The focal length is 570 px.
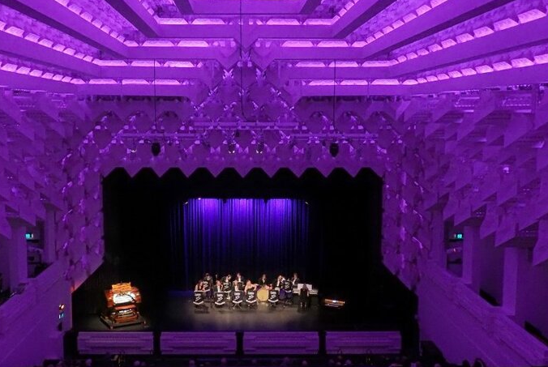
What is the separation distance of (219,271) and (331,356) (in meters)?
7.90

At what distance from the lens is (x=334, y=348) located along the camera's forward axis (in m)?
17.2

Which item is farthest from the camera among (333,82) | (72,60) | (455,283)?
(455,283)

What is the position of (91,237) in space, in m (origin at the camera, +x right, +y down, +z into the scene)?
(-5.77, 1.71, 17.65)

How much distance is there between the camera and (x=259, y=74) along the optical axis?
41.2 feet

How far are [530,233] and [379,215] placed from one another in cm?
908

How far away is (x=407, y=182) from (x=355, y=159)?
1768mm

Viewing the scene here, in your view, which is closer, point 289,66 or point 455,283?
point 289,66

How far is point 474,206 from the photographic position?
1181 cm

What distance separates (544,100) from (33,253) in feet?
52.8

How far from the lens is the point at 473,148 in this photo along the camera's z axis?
11144mm

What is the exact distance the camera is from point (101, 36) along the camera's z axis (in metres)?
6.84

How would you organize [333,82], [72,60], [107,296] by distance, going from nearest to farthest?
[72,60] < [333,82] < [107,296]

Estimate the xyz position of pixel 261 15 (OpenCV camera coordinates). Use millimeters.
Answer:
(-182, -2403, 8102)

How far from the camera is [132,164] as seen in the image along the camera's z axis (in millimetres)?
17556

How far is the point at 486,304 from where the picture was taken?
41.9 feet

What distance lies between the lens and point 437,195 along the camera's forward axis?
14.9 m

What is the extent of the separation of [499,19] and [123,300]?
15447mm

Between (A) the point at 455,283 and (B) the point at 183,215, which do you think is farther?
(B) the point at 183,215

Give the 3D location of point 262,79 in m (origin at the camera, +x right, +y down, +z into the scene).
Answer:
(-0.27, -2.37, 12.92)

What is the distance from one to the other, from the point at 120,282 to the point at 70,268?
10.9 feet

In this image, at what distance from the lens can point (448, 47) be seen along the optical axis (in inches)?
272

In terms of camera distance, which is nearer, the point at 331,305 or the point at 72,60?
the point at 72,60
